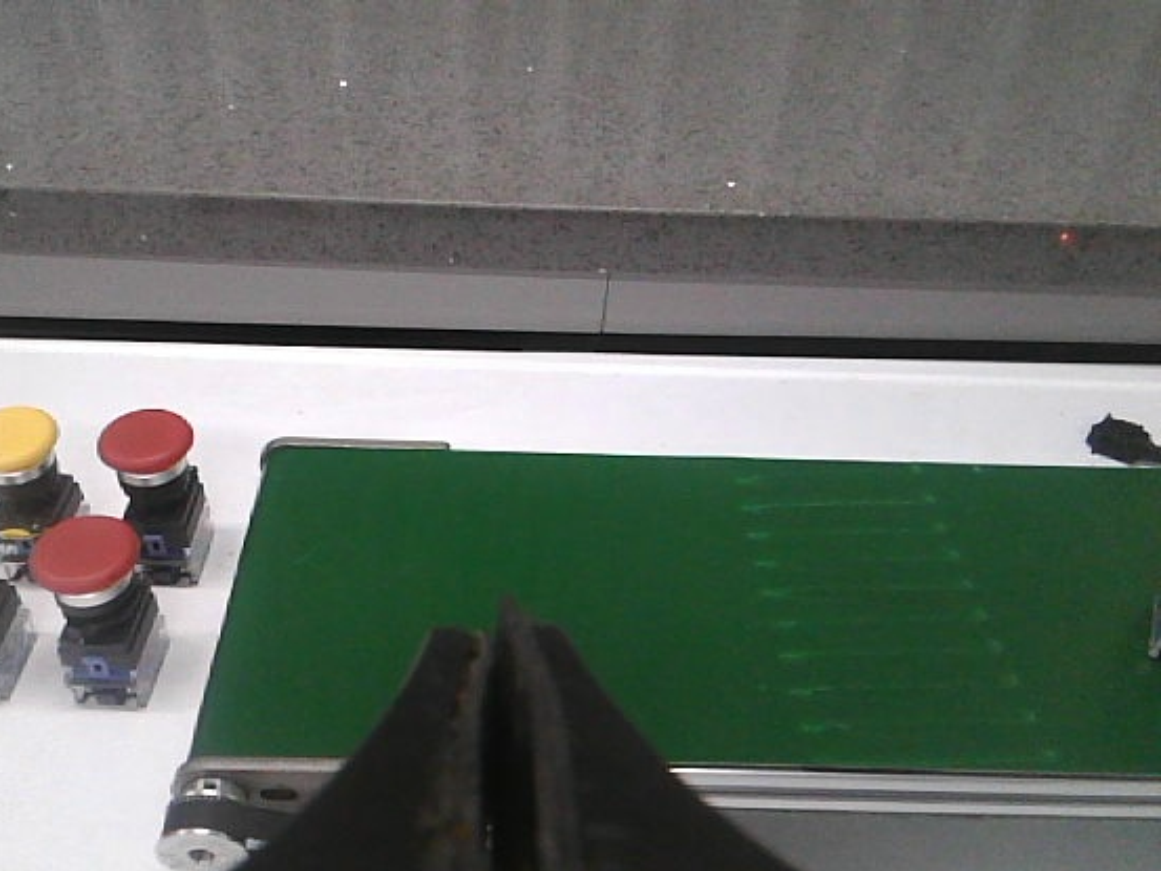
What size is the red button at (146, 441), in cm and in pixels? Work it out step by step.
Physical size ~ 3.8 cm
Endpoints: (99, 441), (192, 441)
Size in the image = 192 - 99 = 93 px
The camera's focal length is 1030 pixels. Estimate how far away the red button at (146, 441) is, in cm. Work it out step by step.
Depth = focal length * physical size / size in the image = 1030 * 3.8 / 93 = 42.1 cm
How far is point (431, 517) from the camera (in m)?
0.408
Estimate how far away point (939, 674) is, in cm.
35.7
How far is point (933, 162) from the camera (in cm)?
59.0
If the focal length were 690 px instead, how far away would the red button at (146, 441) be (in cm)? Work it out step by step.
Depth = focal length * physical size / size in the image = 690 * 3.8 / 93 = 28.2 cm
